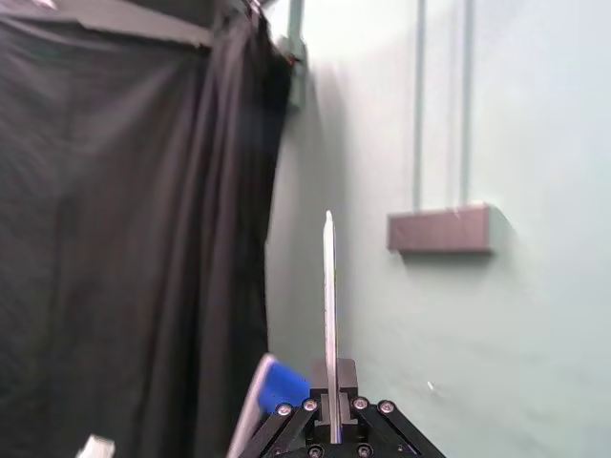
Roughly how far is the point at <242, 148> from the point at <472, 442> in the actual scene (mm)? Digits only.
924
Is the point at <472, 442> located more distant from the camera compared to the point at <13, 199>?
No
Depth reading at the point at <338, 181> (mm)? Digits only.
1158
